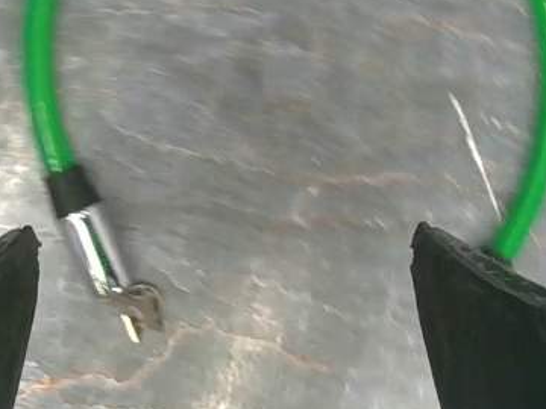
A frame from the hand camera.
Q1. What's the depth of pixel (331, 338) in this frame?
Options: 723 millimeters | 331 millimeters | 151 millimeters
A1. 331 millimeters

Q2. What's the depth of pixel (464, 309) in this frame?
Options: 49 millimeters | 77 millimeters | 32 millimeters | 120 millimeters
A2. 120 millimeters

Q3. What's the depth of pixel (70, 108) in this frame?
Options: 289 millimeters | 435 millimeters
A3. 289 millimeters

